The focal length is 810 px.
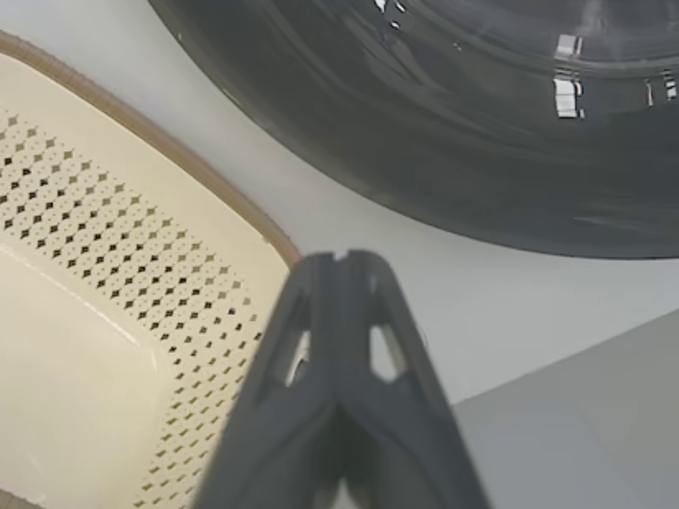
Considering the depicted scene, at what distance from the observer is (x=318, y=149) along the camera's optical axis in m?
0.43

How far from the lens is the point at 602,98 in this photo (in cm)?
39.1

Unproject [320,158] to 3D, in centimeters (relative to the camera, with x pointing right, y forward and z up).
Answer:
(-1.0, 43.2, 5.1)

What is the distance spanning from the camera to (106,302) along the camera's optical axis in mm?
564

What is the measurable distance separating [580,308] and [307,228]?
0.615ft

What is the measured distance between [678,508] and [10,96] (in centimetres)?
83.0

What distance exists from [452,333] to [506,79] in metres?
0.23

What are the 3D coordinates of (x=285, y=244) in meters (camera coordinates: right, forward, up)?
(-0.033, 0.513, 0.006)

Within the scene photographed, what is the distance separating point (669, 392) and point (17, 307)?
32.50 inches

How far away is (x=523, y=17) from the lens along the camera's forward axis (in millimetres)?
399

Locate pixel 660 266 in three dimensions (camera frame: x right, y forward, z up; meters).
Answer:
(0.198, 0.498, -0.007)

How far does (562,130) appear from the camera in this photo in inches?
15.74

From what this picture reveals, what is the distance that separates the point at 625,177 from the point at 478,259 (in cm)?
14.0

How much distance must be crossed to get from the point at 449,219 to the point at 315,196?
10.9 centimetres

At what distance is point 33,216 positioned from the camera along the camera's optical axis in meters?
0.53

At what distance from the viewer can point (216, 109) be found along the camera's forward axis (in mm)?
475

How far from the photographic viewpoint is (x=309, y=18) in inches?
14.95

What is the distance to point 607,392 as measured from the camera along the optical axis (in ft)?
3.12
